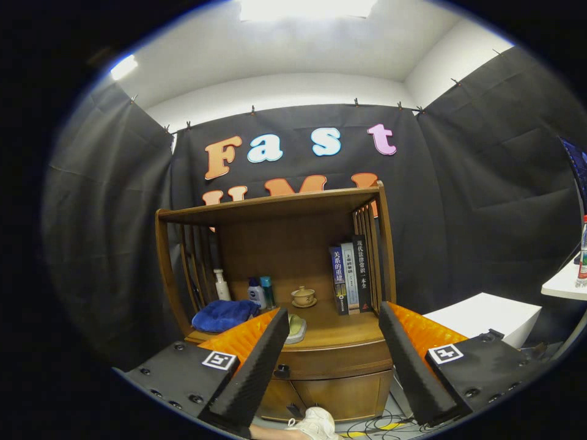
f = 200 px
the spot at pixel 443,176 → the spot at pixel 459,216 length (millimeters): 371
sensor-to-spot at pixel 304,79 distance (millimeters): 1527
farther from viewpoint the spot at pixel 302,86 vs the spot at pixel 452,159: spot at pixel 302,86
the spot at pixel 269,227 observed depth (millimeters): 809
